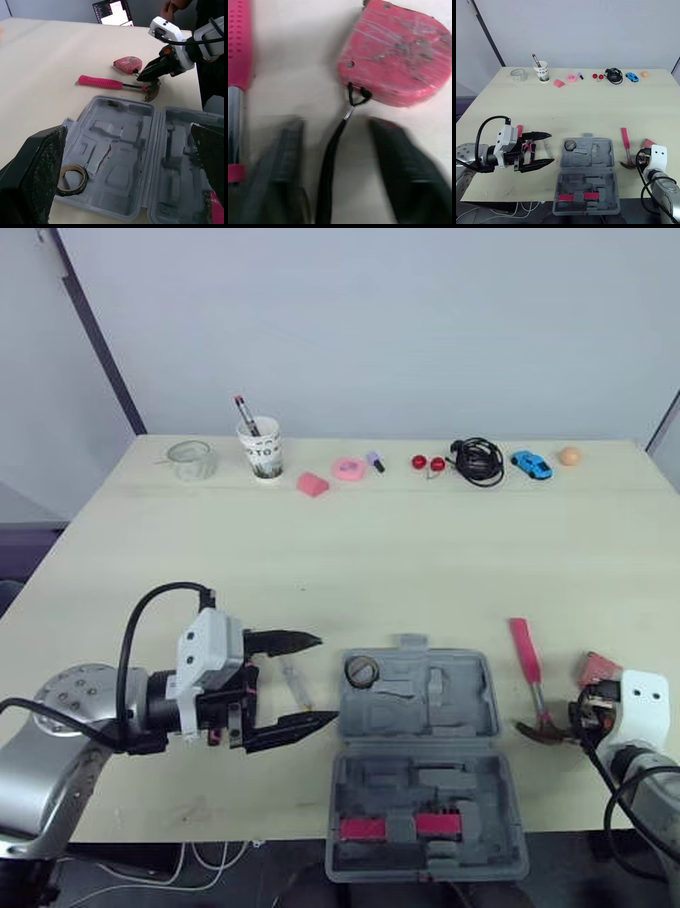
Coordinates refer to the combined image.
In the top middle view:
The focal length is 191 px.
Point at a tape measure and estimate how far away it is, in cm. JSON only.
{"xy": [400, 58], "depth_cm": 10.0}
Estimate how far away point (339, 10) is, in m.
0.14
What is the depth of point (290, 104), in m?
0.12
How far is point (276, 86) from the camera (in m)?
0.12
